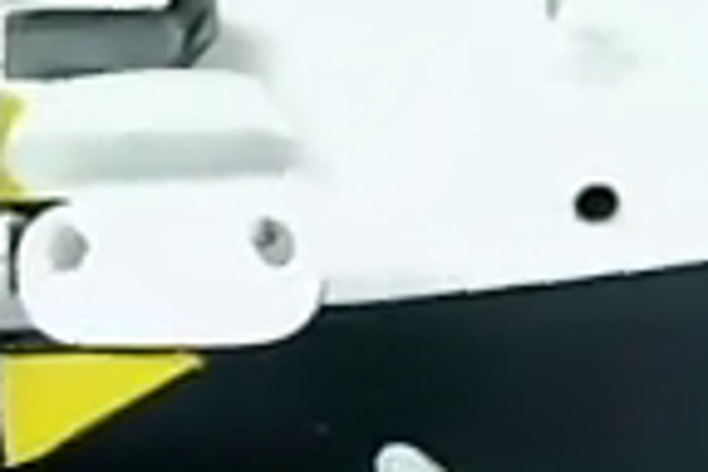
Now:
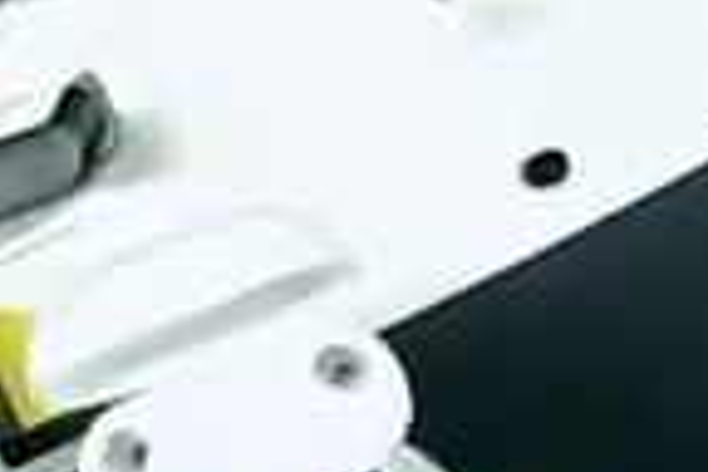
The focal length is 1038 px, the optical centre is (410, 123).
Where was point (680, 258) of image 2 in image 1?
[699, 338]
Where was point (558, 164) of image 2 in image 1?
[609, 203]
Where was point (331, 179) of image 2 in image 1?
[398, 146]
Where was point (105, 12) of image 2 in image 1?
out of view
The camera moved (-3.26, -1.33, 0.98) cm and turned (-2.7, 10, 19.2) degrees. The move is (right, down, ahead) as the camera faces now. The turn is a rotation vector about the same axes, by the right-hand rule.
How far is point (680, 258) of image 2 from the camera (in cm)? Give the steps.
Match in image 1: (699, 338)
Lens distortion: too large to triangulate
Depth by eye ~ 30.0 cm
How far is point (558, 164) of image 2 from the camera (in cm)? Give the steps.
Match in image 1: (609, 203)
Lens distortion: small
With the camera's turn undone = (609, 203) rotated by (2.7, -10, -19.2) degrees = (435, 115)
Parallax in x = 435 - 558 = -123 px
Pixels from centre = 435 - 410 = 25 px
Depth = (focal length * move right - pixels from centre * move ahead) / parallax = (1038 * (-3.26) - 25 * 0.98) / (-123) = (-3383.88 - 24.5) / (-123) = -3408.38 / (-123) = 27.7 cm
